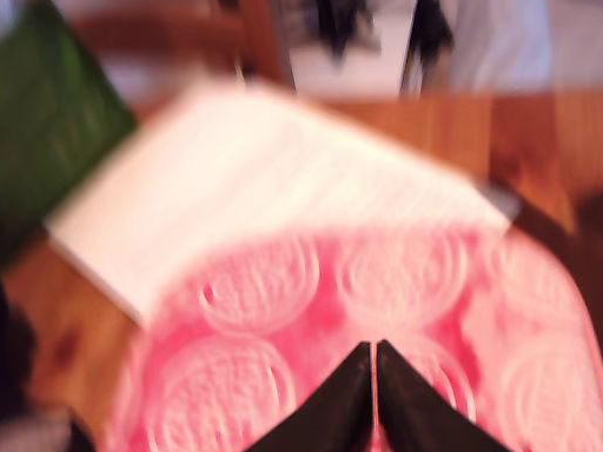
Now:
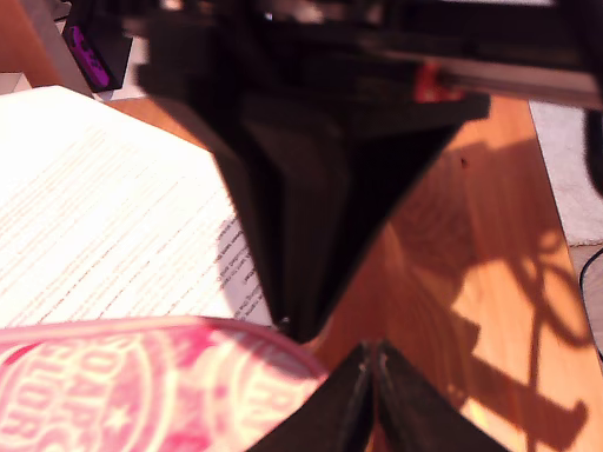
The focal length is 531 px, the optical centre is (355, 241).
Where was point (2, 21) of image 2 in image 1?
[255, 28]
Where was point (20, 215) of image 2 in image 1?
[280, 168]
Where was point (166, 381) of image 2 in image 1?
[483, 242]
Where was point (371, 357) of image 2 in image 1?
on the gripper
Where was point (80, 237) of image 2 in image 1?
[327, 187]
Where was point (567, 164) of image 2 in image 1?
out of view
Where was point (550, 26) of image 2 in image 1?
moved
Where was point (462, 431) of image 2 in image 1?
on the gripper
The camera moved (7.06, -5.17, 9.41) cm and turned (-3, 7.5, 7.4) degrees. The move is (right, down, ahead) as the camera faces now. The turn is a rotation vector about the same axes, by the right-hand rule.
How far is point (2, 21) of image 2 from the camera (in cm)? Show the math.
Match in image 1: (255, 28)
Lens distortion: small
With the camera's turn undone = (255, 28) rotated by (3, -7.5, -7.4) degrees = (147, 6)
Shift in x = 147 - 2 = 145 px
Pixels from centre = 147 - 355 = -208 px
Depth = (focal length * move right - pixels from centre * move ahead) / shift = (531 * 7.06 - (-208) * 9.41) / 145 = (3748.86 - (-1957.28)) / 145 = 5706.14 / 145 = 39.4 cm
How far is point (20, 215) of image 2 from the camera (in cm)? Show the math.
Match in image 1: (280, 168)
Lens distortion: small
With the camera's turn undone = (280, 168) rotated by (3, -7.5, -7.4) degrees = (196, 152)
Shift in x = 196 - 20 = 176 px
Pixels from centre = 196 - 355 = -159 px
Depth = (focal length * move right - pixels from centre * move ahead) / shift = (531 * 7.06 - (-159) * 9.41) / 176 = (3748.86 - (-1496.19)) / 176 = 5245.05 / 176 = 29.8 cm
